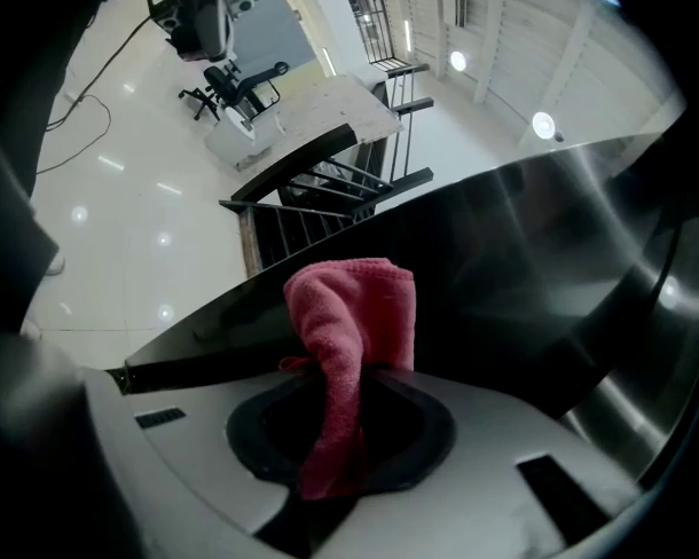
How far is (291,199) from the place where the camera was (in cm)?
223.2

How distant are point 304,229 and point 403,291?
1.693 meters

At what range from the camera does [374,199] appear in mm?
2128

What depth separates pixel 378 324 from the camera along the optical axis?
108 mm

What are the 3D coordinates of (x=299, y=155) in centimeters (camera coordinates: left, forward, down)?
(39.9, 116.9, -101.0)

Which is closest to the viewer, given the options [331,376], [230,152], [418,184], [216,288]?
[331,376]

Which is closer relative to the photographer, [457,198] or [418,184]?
[457,198]

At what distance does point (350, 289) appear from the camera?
4.28 inches

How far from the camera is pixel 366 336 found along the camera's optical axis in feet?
0.354

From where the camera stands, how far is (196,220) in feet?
3.090

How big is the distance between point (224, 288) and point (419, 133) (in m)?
3.788

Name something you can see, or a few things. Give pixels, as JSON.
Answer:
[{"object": "cloth", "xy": [353, 321]}]

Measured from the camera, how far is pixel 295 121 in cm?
149.2

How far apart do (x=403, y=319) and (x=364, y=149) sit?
304.3 cm

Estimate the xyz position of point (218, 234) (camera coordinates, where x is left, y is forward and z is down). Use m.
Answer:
(1.018, 1.104, -0.347)

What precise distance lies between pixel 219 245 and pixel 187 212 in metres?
0.345

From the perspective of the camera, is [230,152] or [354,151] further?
[354,151]

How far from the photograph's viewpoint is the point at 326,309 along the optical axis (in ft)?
0.335
